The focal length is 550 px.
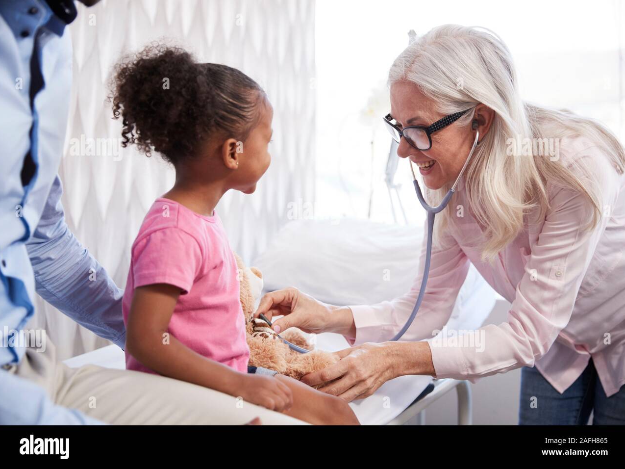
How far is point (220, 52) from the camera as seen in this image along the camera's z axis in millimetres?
2225

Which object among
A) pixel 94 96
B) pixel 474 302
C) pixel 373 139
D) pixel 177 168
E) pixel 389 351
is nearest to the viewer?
pixel 177 168

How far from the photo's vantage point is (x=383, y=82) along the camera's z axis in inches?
105

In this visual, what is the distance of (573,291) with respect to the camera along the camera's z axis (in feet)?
4.16

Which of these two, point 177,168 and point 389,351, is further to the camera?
point 389,351

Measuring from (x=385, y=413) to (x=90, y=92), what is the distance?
1.30 m

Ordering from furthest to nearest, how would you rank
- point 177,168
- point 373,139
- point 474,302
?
point 373,139 → point 474,302 → point 177,168

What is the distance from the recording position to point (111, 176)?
183 cm

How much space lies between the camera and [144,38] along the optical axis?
1877 mm

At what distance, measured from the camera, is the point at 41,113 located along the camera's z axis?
2.78 ft

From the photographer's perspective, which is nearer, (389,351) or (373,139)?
(389,351)

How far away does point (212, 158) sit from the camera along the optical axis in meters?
1.02

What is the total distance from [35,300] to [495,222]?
136 centimetres

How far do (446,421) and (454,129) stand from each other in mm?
2029

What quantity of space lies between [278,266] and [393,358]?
107cm

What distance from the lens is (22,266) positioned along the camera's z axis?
33.3 inches

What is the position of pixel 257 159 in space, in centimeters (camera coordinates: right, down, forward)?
(-11, -14, 105)

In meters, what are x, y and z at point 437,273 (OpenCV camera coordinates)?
(0.37, 0.12, 1.63)

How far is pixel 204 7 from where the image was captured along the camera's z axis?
6.96ft

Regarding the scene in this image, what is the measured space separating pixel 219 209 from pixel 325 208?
0.87 metres

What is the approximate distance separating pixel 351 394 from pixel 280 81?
68.7 inches

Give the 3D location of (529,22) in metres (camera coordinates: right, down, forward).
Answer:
(0.96, -0.94, 2.41)
